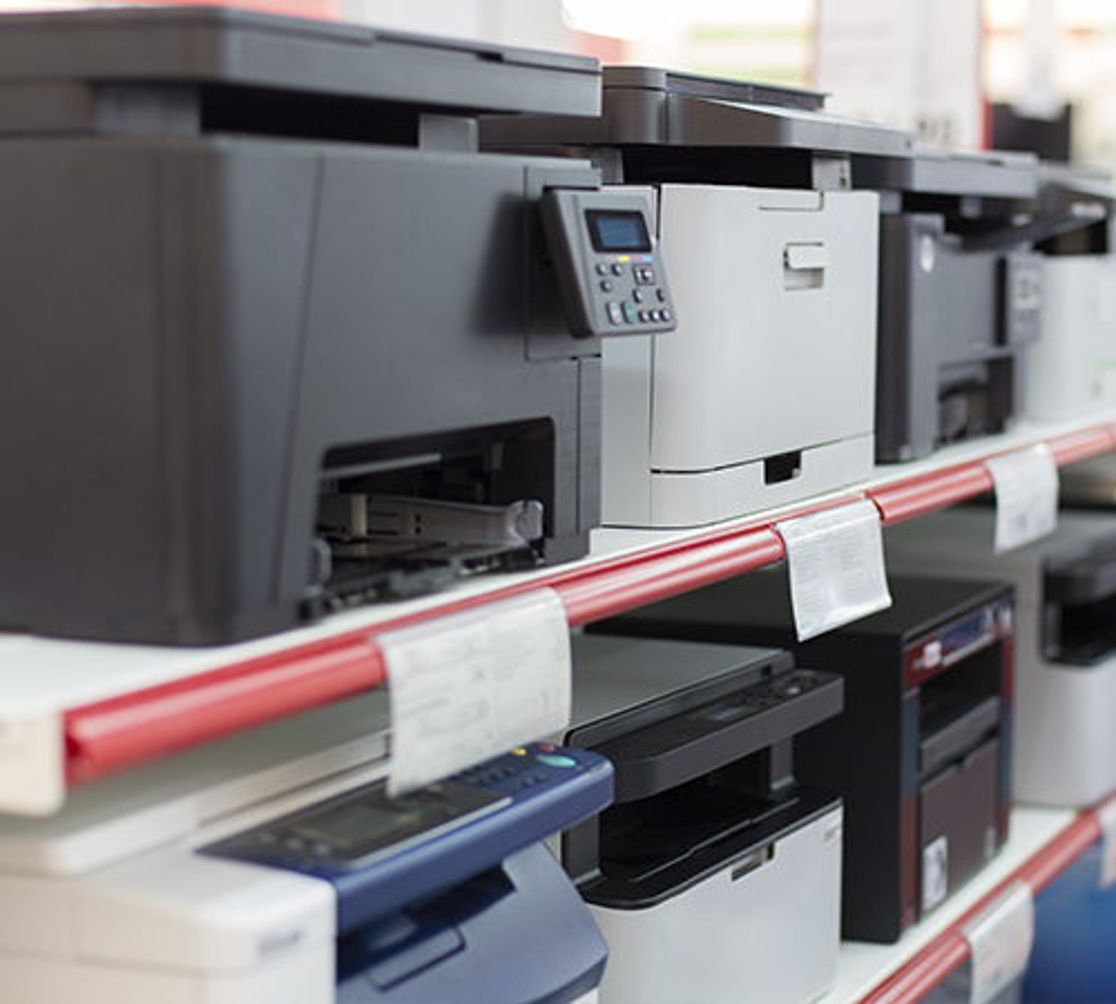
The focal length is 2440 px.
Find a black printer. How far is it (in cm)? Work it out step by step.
Pixel: (889, 728)
Edge pixels: (782, 567), (978, 866)
Size in the image = sqrt((978 - 782)^2 + (866 - 567)^2) = 358 px
Actual size: about 39.8 cm
Distance = focal length * actual size / size in the image = 2440 * 39.8 / 358 = 271.3 cm
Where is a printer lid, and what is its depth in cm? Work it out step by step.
Pixel: (708, 117)
Edge pixels: (489, 126), (909, 134)
Size in the image = sqrt((909 - 489)^2 + (134 - 126)^2) = 420 px
Actual size: about 39.0 cm
Distance = focal length * actual size / size in the image = 2440 * 39.0 / 420 = 226.6 cm
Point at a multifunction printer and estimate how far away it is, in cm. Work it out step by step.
Pixel: (737, 291)
Edge pixels: (715, 81), (755, 509)
Size in the image = sqrt((755 - 715)^2 + (509 - 81)^2) = 430 px
Actual size: about 40.3 cm
Distance = focal length * actual size / size in the image = 2440 * 40.3 / 430 = 228.7 cm
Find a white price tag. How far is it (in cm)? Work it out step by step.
Pixel: (476, 686)
Edge pixels: (391, 750), (565, 616)
Size in the image = sqrt((565 - 391)^2 + (750 - 616)^2) = 220 px
Actual size: about 16.5 cm
Distance = focal length * actual size / size in the image = 2440 * 16.5 / 220 = 183.0 cm
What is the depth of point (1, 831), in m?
1.690
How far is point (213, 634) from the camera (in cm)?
169.2
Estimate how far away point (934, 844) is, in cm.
276.6
